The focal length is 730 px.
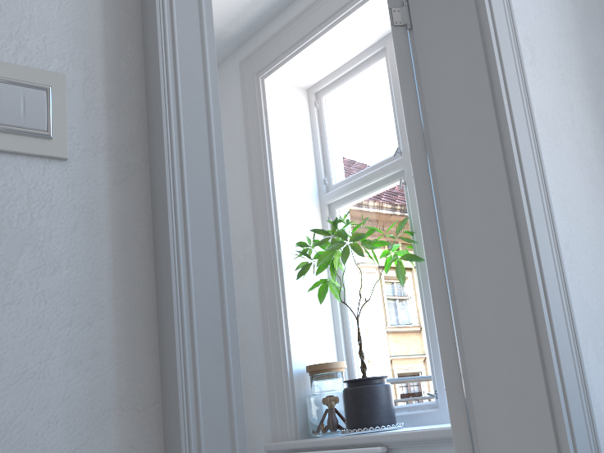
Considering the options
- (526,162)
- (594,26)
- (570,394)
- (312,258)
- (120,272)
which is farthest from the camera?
(312,258)

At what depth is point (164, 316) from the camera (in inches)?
40.1

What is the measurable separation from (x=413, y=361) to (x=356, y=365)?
403 millimetres

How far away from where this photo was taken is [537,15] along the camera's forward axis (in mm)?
1925

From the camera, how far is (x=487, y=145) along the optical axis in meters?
1.65

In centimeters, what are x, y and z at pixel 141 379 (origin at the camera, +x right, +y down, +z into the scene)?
(-22, 21, 100)

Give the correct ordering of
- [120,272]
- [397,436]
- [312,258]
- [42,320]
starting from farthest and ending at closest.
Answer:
[312,258]
[397,436]
[120,272]
[42,320]

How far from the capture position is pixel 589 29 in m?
2.09

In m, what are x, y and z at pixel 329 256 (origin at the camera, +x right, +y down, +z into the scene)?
(0.13, 0.14, 3.48)

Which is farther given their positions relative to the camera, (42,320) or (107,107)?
(107,107)

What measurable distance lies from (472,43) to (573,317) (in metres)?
0.68

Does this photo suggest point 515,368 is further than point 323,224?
No

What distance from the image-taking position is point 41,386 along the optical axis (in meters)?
0.92

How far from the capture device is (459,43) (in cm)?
174

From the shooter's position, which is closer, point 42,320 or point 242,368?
point 42,320

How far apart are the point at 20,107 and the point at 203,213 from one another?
282mm

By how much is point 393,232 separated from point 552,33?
1736mm

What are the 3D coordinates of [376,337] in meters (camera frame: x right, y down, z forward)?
(0.37, 0.56, 3.62)

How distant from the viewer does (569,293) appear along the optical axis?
157 cm

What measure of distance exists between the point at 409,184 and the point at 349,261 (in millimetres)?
613

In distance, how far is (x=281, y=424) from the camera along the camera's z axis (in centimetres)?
357

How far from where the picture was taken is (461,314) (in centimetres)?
167

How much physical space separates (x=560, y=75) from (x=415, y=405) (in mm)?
1895
